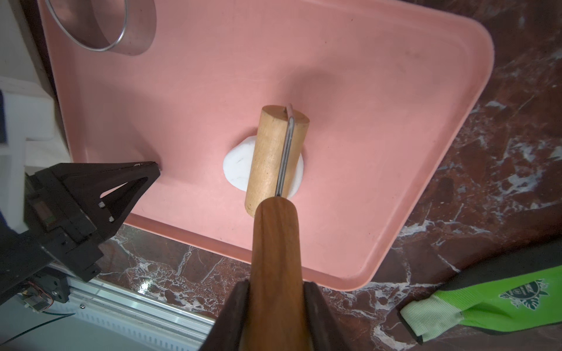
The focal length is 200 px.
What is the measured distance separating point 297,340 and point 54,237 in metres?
0.202

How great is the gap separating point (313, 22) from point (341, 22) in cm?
2.3

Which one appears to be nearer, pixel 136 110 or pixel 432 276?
pixel 136 110

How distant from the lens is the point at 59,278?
1.136ft

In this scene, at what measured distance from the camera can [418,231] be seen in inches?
8.66

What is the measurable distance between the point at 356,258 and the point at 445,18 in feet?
0.736

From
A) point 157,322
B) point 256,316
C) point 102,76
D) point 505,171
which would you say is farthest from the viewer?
point 157,322

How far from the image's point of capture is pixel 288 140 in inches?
5.11

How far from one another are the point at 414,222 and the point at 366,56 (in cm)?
16.8

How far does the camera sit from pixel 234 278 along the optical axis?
0.291 meters

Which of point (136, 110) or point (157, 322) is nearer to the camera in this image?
point (136, 110)

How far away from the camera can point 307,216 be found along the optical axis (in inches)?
9.03

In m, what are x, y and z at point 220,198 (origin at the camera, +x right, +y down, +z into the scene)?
(-0.065, 0.025, 0.239)

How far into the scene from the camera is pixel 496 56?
0.507 ft

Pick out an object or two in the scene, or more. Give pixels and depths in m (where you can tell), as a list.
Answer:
- pink tray (365, 90): 0.174 m
- clear cup (101, 24)
- tan wooden roller (269, 155): 0.150 m
- dough (235, 168): 0.203 m
- green glove (501, 304): 0.218 m

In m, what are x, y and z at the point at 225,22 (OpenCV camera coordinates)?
(-0.042, -0.124, 0.170)

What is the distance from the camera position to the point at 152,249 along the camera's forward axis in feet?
0.965

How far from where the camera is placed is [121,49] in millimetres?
168
